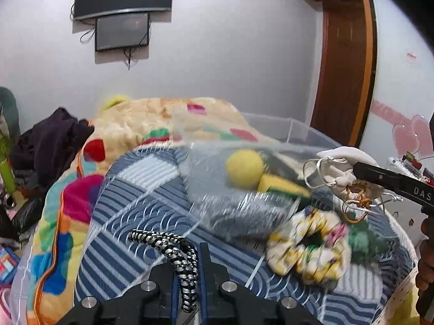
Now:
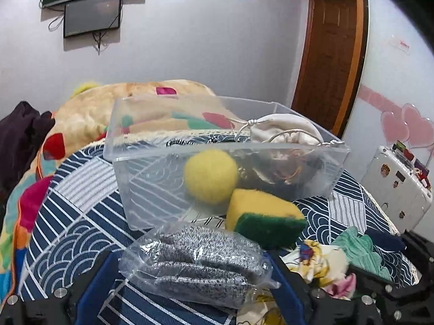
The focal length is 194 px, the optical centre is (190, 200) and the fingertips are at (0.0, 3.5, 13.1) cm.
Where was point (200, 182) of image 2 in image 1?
[239, 170]
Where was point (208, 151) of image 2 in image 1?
[244, 150]
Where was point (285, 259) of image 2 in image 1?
[296, 216]
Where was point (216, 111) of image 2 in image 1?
[242, 127]
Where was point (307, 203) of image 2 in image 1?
[314, 194]
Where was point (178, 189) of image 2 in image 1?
[221, 179]
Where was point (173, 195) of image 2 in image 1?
[218, 181]
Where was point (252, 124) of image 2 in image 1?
[272, 138]
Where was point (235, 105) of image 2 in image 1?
[258, 121]
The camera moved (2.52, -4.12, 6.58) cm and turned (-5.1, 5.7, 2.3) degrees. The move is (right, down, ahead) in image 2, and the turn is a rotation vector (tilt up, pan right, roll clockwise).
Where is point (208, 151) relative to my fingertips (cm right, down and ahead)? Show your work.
Match in image 1: (244, 150)
Lens distortion: too large to triangulate
Estimated depth ≈ 11.7 cm
Right of the camera = (x − centre x) × depth / focal length = (208 − 190) × 11.7 / 194 = 1.1 cm
Down from the camera = (y − centre y) × depth / focal length = (151 − 200) × 11.7 / 194 = -3.0 cm
From the fingertips = (right, down, depth) − fingertips = (1.1, -3.0, 11.7) − (0.0, 3.5, 13.1) = (1.1, -6.5, -1.4) cm
Would closing now pinch that exact spot? no
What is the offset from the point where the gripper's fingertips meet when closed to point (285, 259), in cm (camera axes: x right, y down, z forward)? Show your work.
Match in image 1: (296, 216)
Lens distortion: too large to triangulate
Estimated depth ≈ 11.6 cm
Right of the camera ≈ 6.5 cm
Down from the camera ≈ 4.0 cm
From the fingertips = (right, down, depth) − fingertips = (6.5, 4.0, 11.6) − (0.0, 3.5, 13.1) = (6.5, 0.5, -1.5) cm
Would closing now pinch that exact spot? no
